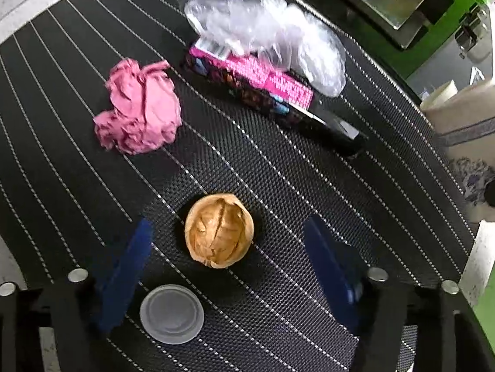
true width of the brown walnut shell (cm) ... 4
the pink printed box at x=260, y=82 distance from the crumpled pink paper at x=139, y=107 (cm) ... 7
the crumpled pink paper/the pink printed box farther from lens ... pink printed box
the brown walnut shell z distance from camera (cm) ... 14
